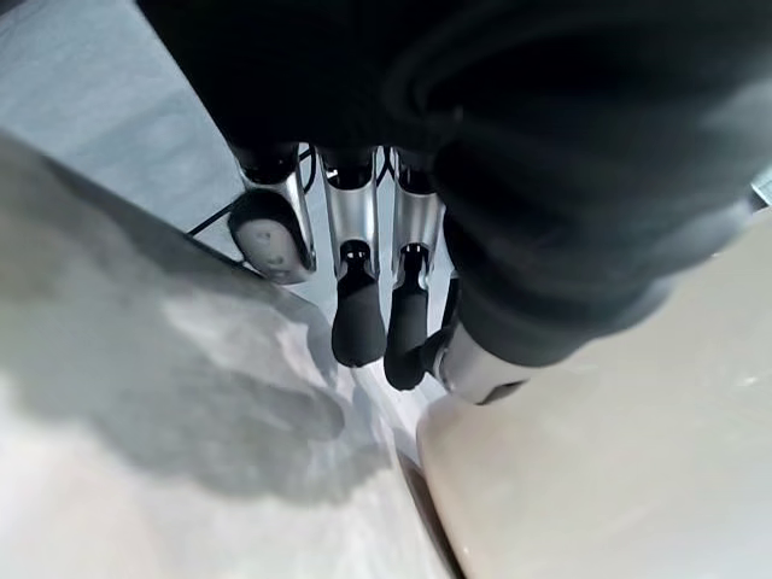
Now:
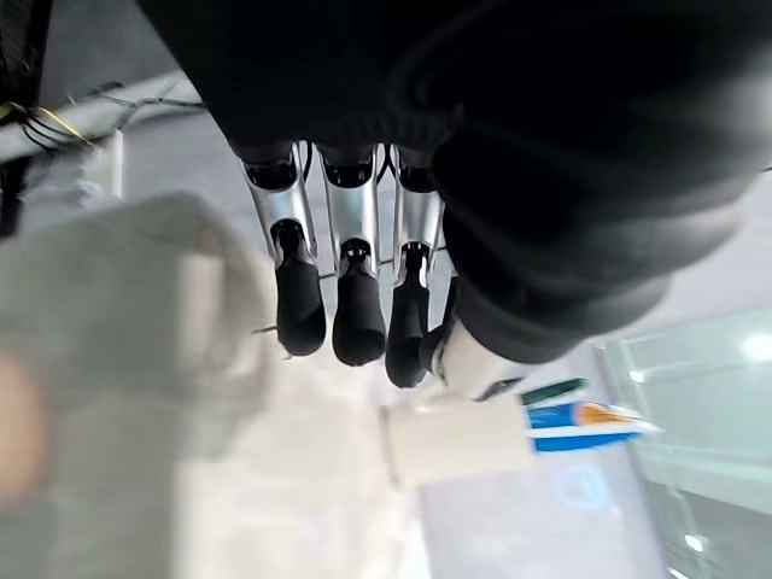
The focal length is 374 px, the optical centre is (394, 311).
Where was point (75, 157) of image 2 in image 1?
out of view
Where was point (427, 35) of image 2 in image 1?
on the gripper
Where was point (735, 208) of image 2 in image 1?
on the gripper
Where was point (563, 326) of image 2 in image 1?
on the gripper
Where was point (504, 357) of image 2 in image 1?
on the gripper
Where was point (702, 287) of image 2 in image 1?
out of view
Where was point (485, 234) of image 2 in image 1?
on the gripper
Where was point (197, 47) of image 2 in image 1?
on the gripper
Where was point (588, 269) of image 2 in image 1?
on the gripper
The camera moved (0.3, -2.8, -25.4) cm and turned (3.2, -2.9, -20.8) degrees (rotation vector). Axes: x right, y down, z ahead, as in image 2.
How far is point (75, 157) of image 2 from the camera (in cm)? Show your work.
Same point in image 1: out of view, so can't triangulate
Depth ≈ 74.1 cm
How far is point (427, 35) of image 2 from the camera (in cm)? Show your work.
Same point in image 1: it moves with the camera, so can't triangulate
Depth ≈ 5.1 cm
